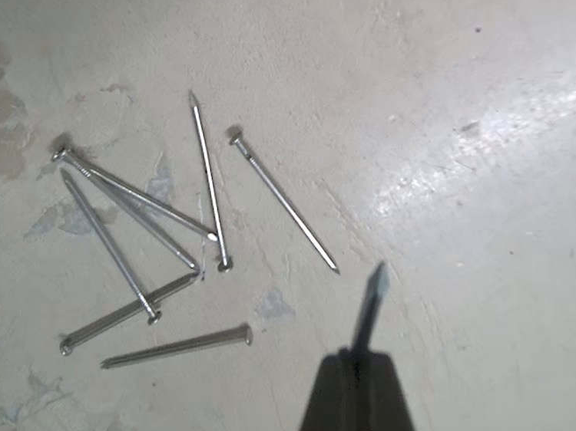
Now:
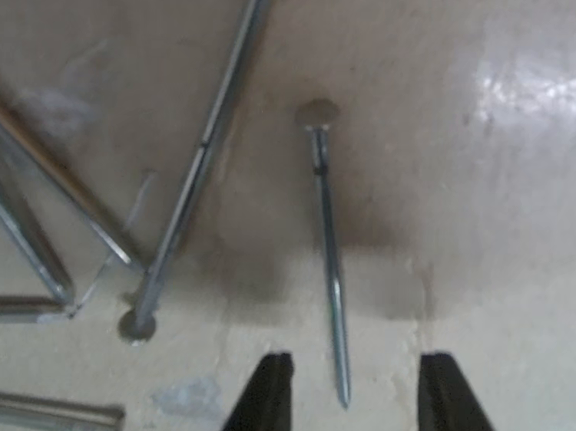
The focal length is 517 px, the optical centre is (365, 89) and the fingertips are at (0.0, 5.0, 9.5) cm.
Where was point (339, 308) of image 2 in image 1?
[300, 219]
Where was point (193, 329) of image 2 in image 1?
[251, 262]
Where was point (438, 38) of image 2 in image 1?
[259, 91]
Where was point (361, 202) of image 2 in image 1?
[276, 165]
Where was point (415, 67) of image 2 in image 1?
[258, 104]
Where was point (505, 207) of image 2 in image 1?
[331, 138]
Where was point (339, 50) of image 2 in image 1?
[230, 113]
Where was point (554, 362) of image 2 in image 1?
[417, 200]
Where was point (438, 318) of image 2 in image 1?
[346, 204]
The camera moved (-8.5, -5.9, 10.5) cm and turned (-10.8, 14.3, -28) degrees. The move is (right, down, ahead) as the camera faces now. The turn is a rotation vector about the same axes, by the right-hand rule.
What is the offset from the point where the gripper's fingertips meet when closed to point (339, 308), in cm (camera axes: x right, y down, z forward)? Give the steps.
Same point in image 1: (300, 219)
Lens distortion: small
Without the rotation = (300, 219) rotated by (10.8, -14.3, 28) degrees = (136, 48)
Disparity in y = 48 − 308 = -260 px
Pixels from centre = 48 − 89 = -41 px
Depth = (focal length × move down − pixels from centre × move ahead) / disparity = (517 × (-5.9) − (-41) × 10.5) / (-260) = (-3050.3 − (-430.5)) / (-260) = -2619.8 / (-260) = 10.1 cm
Right of the camera ≈ -0.5 cm
Down from the camera ≈ 4.0 cm
From the fingertips = (right, down, depth) − fingertips = (-0.5, 4.0, 10.1) − (0.0, 5.0, 9.5) = (-0.5, -1.0, 0.6) cm
Between the fingers? maybe
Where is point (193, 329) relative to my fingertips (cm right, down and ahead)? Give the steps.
Same point in image 1: (251, 262)
Lens distortion: small
Without the rotation = (251, 262) rotated by (10.8, -14.3, 28) degrees = (64, 64)
Disparity in y = 64 − 329 = -265 px
Pixels from centre = 64 − 89 = -25 px
Depth = (focal length × move down − pixels from centre × move ahead) / disparity = (517 × (-5.9) − (-25) × 10.5) / (-265) = (-3050.3 − (-262.5)) / (-265) = -2787.8 / (-265) = 10.5 cm
Right of the camera ≈ -3.5 cm
Down from the camera ≈ 4.6 cm
From the fingertips = (right, down, depth) − fingertips = (-3.5, 4.6, 10.5) − (0.0, 5.0, 9.5) = (-3.5, -0.4, 1.0) cm
Between the fingers? maybe
